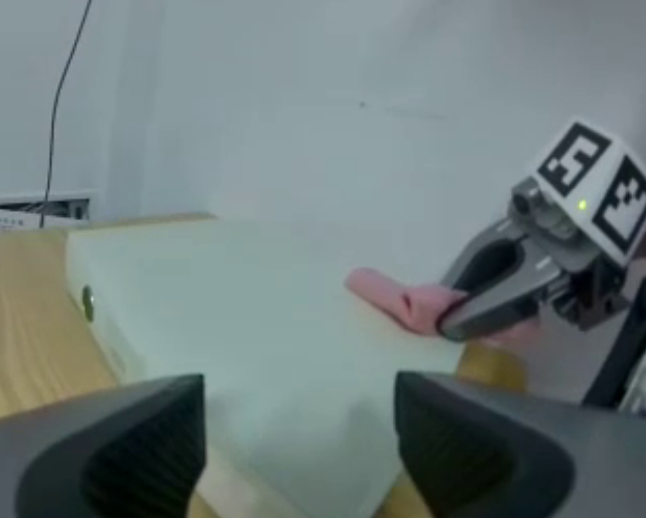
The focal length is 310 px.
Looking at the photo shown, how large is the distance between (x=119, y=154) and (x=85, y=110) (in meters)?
0.136

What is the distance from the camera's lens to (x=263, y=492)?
115 mm

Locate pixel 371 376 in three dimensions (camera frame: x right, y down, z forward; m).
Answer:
(0.031, 0.075, 0.196)

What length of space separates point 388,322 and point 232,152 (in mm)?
434

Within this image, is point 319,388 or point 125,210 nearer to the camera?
point 319,388

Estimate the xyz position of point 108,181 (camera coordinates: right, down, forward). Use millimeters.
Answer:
(-543, -187, 672)

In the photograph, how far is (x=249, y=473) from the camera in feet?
0.390

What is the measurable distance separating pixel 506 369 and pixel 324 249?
29.1cm

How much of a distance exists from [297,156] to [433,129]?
21.1cm

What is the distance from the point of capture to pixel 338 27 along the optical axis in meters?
0.388

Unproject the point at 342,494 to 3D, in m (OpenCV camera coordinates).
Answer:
(0.010, 0.100, 0.120)

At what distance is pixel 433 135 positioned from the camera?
1.190 feet

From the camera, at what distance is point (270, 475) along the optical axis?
4.70 inches

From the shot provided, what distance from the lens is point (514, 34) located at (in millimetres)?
284

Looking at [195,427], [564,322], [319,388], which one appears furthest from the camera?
[564,322]

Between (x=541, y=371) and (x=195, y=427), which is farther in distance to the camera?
(x=541, y=371)

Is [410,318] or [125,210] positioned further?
[125,210]

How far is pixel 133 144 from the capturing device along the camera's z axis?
675 millimetres

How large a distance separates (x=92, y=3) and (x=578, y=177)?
0.885m

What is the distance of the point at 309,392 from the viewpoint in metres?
0.171

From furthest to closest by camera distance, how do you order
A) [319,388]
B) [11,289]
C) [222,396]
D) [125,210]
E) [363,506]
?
1. [125,210]
2. [11,289]
3. [319,388]
4. [222,396]
5. [363,506]

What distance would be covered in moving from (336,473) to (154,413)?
0.099m

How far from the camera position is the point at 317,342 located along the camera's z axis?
21.6 centimetres
